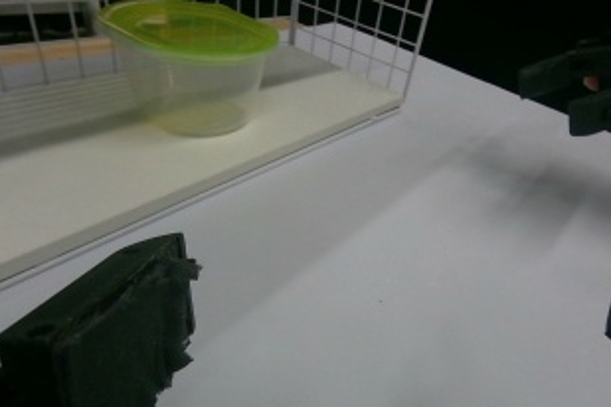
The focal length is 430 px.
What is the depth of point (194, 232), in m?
0.241
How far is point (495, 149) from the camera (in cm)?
41.0
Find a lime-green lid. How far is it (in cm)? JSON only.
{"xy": [194, 32], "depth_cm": 29.7}
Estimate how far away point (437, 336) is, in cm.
21.8
